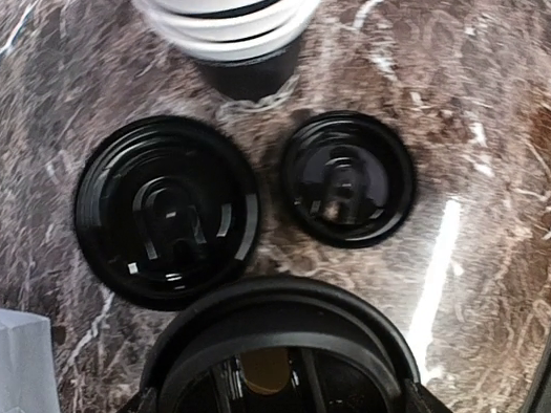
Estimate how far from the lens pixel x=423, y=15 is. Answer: 25.6 centimeters, roughly.
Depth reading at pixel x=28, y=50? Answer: Maybe 27.2 centimeters.
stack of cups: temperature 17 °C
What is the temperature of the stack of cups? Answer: 17 °C
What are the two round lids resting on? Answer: A brown marbled surface
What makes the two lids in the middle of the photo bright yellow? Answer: They aren't yellow; they're black.
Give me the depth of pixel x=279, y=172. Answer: Somewhere near 21.9 centimeters.
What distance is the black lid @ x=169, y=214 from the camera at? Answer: Somewhere near 17.0 centimeters.
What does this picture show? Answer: A wrist or gripper camera looks down at two round black lids and a stack of white-rimmed cups on a brown marbled surface.
